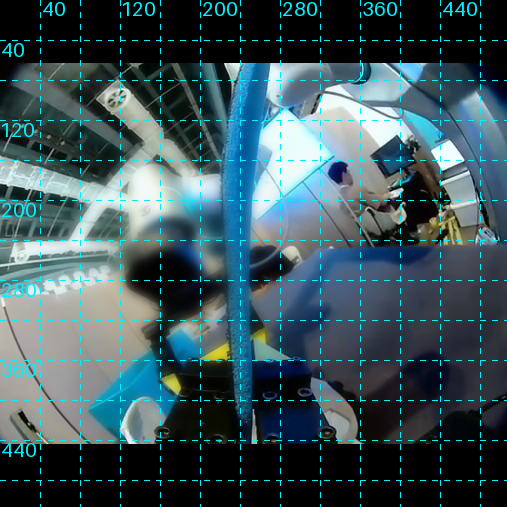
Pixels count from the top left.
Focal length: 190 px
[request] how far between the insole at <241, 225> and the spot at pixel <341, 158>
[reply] 243.9 centimeters.
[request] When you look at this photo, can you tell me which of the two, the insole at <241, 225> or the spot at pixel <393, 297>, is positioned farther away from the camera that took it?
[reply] The spot at pixel <393, 297>.
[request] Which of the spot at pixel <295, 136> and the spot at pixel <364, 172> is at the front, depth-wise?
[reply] The spot at pixel <295, 136>.
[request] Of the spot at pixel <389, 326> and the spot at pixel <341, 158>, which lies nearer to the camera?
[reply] The spot at pixel <389, 326>.
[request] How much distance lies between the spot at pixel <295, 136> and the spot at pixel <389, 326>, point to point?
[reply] 177.3 centimeters.
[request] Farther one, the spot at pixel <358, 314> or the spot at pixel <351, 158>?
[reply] The spot at pixel <351, 158>.
